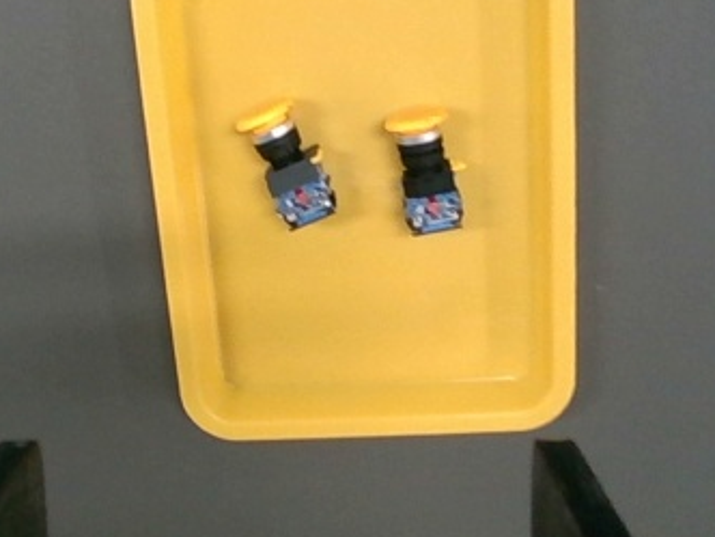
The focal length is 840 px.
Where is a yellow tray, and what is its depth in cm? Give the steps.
Position in the image: (347, 324)
Opposite edges: (154, 186), (574, 170)
Apparent size = √((574 - 154)² + (186 - 170)²) = 420 px
True size ≈ 26.5 cm
Distance = focal length · true size / apparent size = 840 · 26.5 / 420 = 53.0 cm
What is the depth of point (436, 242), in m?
0.56
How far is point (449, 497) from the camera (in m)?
0.60
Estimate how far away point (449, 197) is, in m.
0.52
